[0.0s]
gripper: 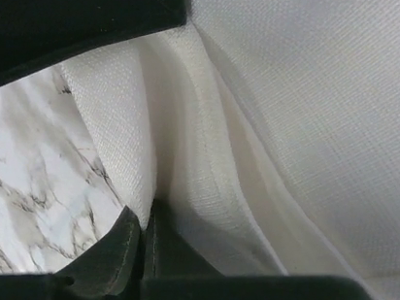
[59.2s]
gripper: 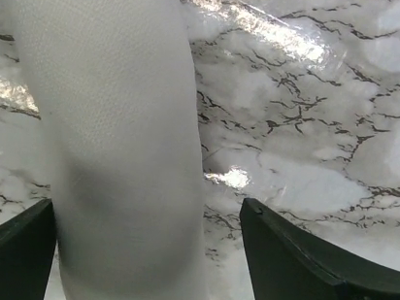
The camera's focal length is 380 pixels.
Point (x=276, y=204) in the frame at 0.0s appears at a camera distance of 11.9 centimeters.
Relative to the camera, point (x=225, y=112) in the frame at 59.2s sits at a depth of 15.8 centimeters.
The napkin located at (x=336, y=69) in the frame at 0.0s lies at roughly 9.9 centimeters from the camera.
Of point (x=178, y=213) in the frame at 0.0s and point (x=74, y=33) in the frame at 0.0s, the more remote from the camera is point (x=178, y=213) in the frame at 0.0s.
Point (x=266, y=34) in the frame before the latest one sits 10.5 centimeters from the camera.
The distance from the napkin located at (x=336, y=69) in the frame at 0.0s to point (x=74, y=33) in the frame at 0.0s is 6.7 centimeters.
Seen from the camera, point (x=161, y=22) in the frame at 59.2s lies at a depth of 11.4 centimeters.
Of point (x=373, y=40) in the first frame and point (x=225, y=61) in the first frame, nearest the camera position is point (x=373, y=40) in the first frame.
